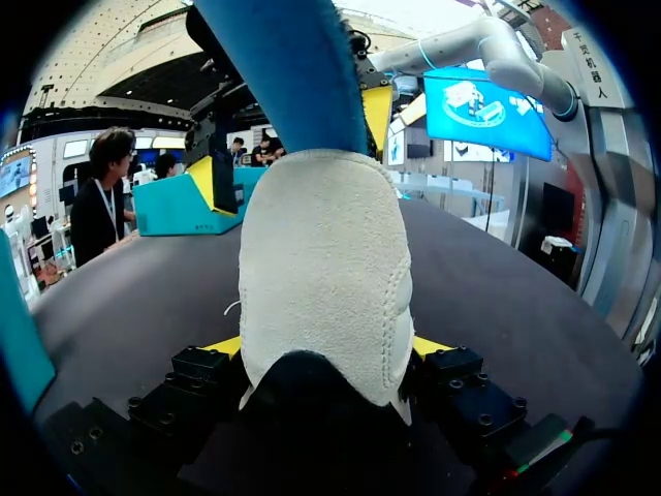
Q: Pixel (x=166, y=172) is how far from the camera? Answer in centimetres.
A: Pixel (x=166, y=172) sits about 132.9 centimetres away.
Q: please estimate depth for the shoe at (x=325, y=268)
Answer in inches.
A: Looks like 2.7 inches.
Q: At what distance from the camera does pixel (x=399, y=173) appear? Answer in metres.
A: About 2.145 metres.
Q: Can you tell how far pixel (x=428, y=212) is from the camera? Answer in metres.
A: It's about 0.676 metres away.
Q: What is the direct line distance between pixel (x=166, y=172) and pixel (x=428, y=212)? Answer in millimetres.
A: 1850 millimetres
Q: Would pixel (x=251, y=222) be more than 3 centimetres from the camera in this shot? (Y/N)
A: Y
